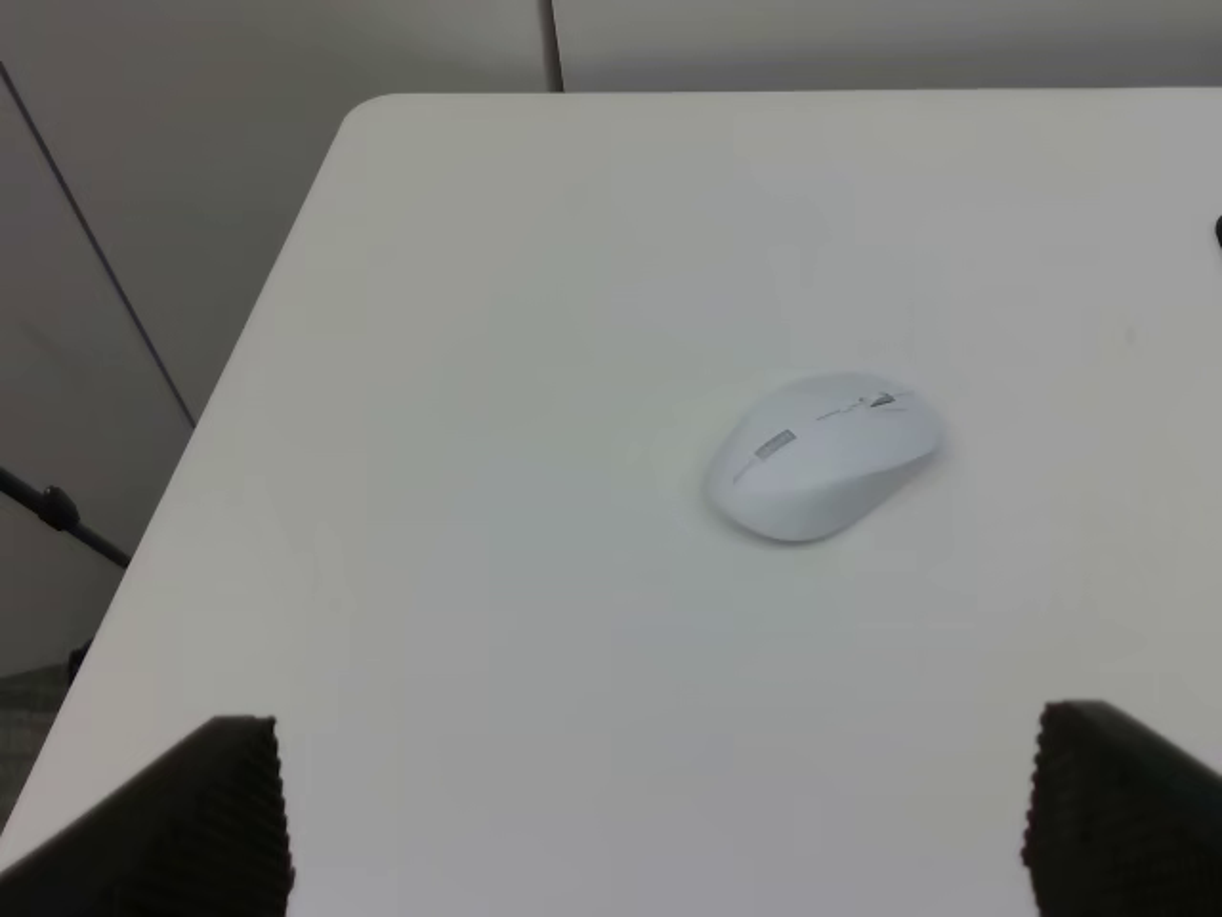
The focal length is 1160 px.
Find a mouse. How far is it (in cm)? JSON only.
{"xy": [827, 453], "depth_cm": 45.2}
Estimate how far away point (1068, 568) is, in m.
0.425
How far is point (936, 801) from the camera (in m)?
0.371
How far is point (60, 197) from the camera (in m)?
0.772
